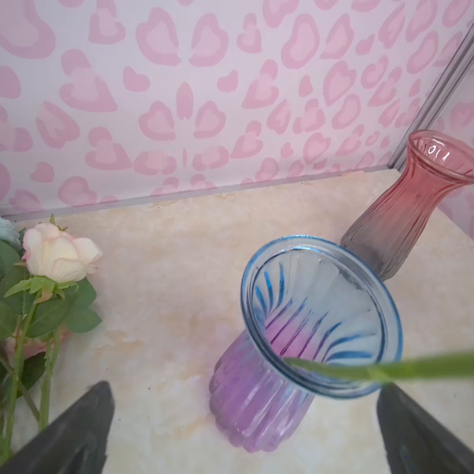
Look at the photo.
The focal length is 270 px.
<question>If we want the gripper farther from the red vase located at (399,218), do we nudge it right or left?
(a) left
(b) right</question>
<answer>a</answer>
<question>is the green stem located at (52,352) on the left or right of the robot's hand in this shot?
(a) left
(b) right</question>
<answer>a</answer>
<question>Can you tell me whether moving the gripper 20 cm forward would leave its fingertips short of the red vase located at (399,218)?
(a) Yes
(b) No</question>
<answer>a</answer>
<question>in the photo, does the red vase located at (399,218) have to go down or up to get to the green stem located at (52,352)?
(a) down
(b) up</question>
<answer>a</answer>
